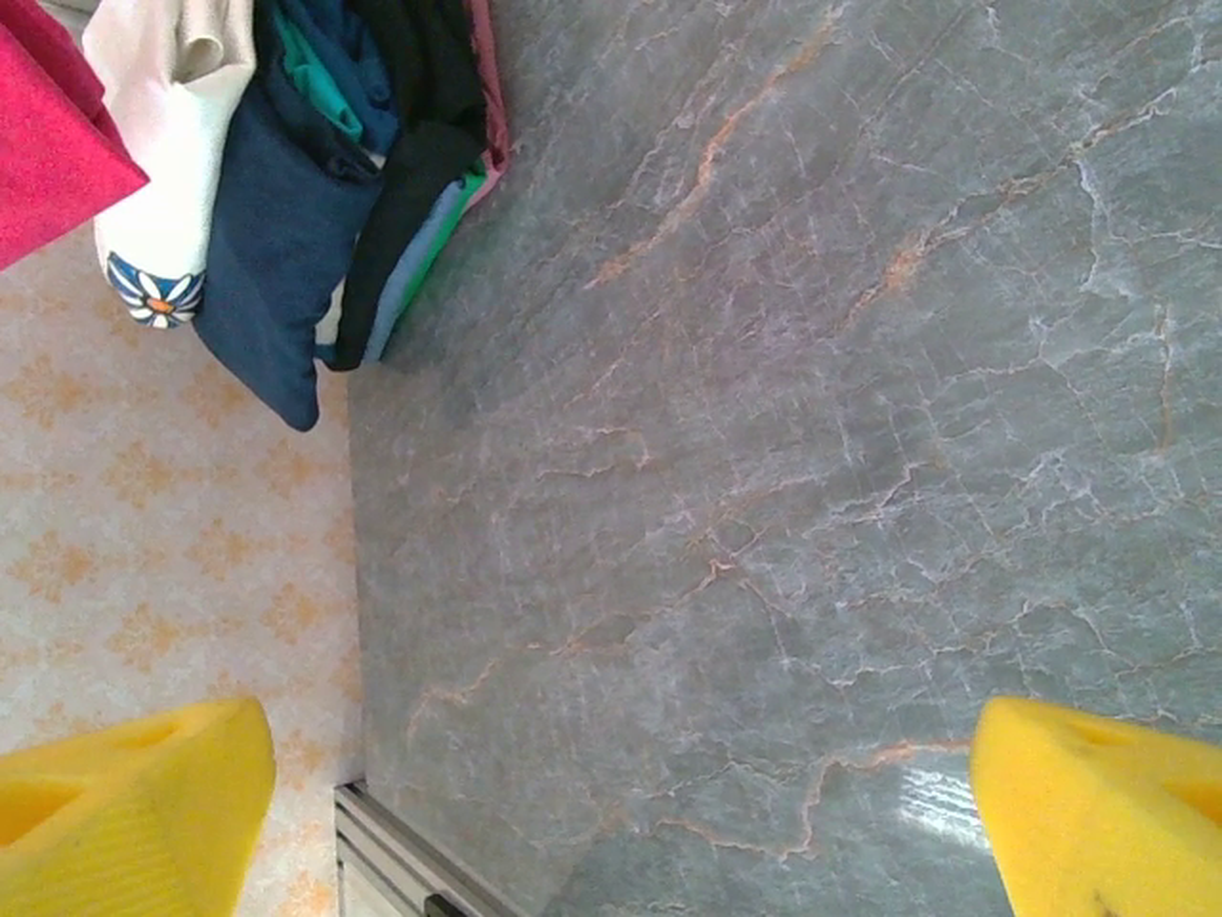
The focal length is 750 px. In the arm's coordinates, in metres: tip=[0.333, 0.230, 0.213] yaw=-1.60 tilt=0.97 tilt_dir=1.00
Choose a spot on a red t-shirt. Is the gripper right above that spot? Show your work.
Red t-shirt: pixel (50, 134)
Spot straight below the gripper: (1144, 568)
Gap right in the image ≈ -0.337 m
Gap up in the image ≈ 0.170 m
Image right, in the arm's axes = (cos(yaw), sin(yaw)) = (cos(-1.60), sin(-1.60)) = (-0.029, -1.000)
Image up, in the arm's axes = (-sin(yaw), cos(yaw)) = (1.000, -0.029)
Move = gap right × image right + gap up × image up = -0.337 × (-0.029, -1.000) + 0.170 × (1.000, -0.029) = (0.180, 0.332) m
Goal = tip + move = (0.333, 0.230) + (0.180, 0.332) = (0.513, 0.562) m
Distance to move = √(0.180² + 0.332²) = 0.378 m
Lined up (within 0.02 m)? 0.378 ≥ 0.02, so no
